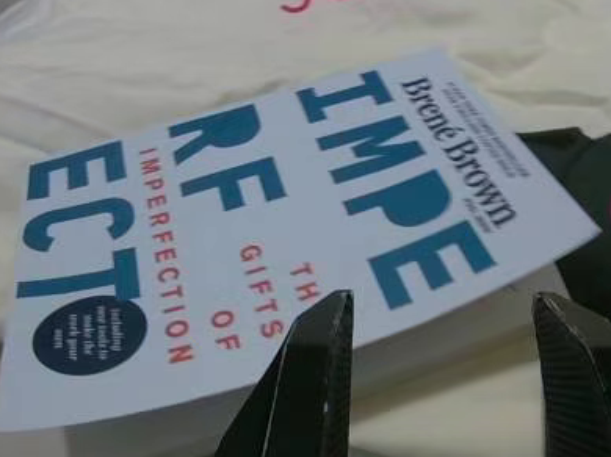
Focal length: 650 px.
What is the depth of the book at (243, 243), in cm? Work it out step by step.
Actual size: about 19.1 cm
Endpoints: (11, 313), (535, 156)
Size in the image = sqrt((535 - 11)^2 + (313 - 156)^2) = 547 px
Depth = focal length * actual size / size in the image = 650 * 19.1 / 547 = 22.7 cm
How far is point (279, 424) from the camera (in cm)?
7.6
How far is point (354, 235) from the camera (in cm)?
23.5
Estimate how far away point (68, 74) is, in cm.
30.1
